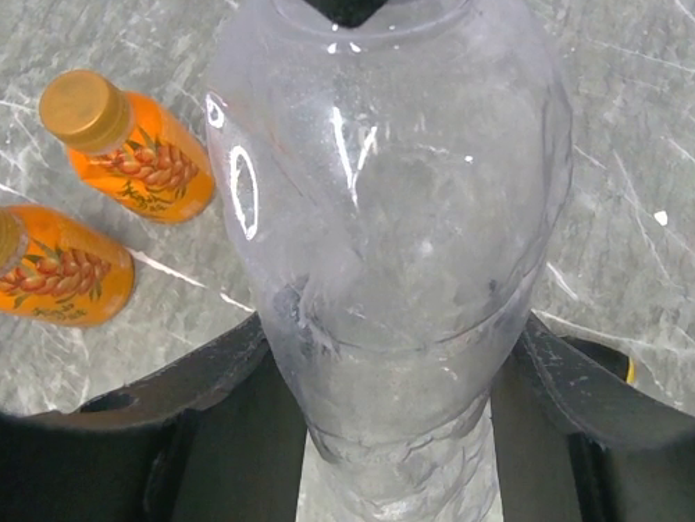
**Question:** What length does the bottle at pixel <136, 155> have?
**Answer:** 4.7 inches

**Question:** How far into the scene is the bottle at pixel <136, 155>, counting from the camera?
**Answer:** 13.3 inches

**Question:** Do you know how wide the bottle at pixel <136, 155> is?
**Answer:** 2.4 inches

